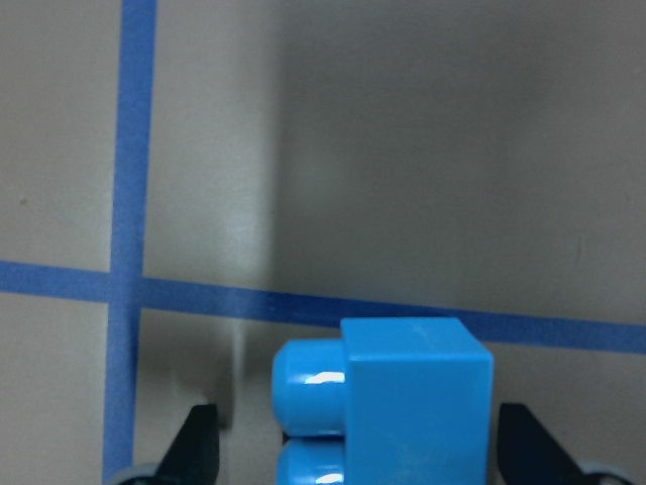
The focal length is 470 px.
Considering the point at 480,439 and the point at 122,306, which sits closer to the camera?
the point at 480,439

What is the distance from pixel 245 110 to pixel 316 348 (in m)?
0.07

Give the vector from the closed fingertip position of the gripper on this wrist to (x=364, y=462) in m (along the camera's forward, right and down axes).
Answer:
(-0.034, -0.002, 0.001)

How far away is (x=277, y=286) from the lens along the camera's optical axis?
0.488 feet

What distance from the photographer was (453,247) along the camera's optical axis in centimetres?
14.9

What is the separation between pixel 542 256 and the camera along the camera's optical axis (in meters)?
0.15

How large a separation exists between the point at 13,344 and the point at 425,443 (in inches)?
5.11

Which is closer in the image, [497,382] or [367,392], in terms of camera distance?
[367,392]

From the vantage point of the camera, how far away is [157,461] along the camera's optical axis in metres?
0.16

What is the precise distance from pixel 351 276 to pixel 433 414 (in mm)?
48

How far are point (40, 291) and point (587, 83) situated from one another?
0.18m

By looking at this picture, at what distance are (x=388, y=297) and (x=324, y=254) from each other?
25 millimetres

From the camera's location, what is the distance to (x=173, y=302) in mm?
148

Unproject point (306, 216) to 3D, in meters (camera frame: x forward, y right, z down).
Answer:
(0.146, -0.006, -0.009)

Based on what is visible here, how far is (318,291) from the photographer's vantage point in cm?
15.0

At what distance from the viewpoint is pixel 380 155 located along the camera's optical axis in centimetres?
14.4

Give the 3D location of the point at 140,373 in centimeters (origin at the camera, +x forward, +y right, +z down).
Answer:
(15.2, -6.0, 4.2)

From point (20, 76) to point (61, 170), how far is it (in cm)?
2.9

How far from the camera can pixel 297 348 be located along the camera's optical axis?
135 millimetres

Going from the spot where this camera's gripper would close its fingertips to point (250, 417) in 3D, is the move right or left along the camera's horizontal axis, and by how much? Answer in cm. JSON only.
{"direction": "left", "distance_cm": 3.7}

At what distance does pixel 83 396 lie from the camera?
5.99 inches

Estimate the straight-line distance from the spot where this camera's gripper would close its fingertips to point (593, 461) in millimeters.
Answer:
83

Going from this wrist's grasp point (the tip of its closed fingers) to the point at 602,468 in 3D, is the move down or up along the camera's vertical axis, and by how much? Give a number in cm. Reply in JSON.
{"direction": "down", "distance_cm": 2.1}

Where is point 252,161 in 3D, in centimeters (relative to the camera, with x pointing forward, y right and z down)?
(14.3, -2.2, -2.5)

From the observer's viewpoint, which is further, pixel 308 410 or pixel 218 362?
pixel 218 362
